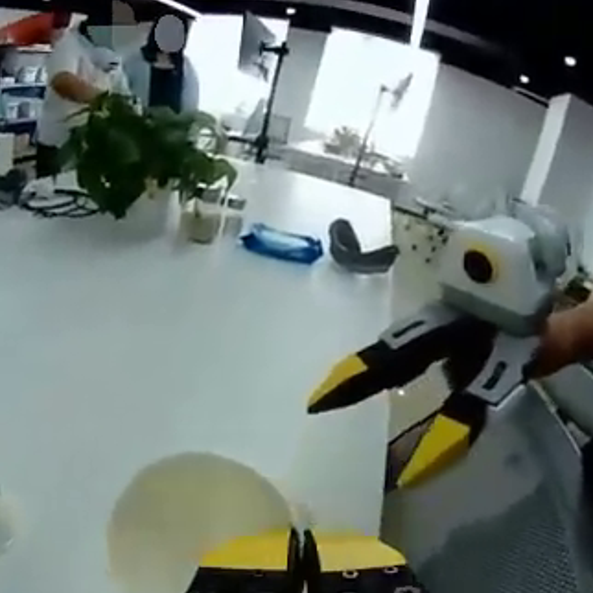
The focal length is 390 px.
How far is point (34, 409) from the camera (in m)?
0.349
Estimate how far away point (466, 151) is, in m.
4.579
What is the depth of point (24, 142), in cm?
383.3
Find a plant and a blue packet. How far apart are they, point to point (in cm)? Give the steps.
Plant: pixel (129, 151), depth ≈ 61.5 cm
Blue packet: pixel (269, 242), depth ≈ 83.2 cm
Offset across the image ≈ 28.5 cm
Depth offset = 83.2 - 61.5 = 21.7 cm
Straight-line distance = sqrt(offset across the image^2 + depth offset^2) = sqrt(28.5^2 + 21.7^2) = 35.8 cm
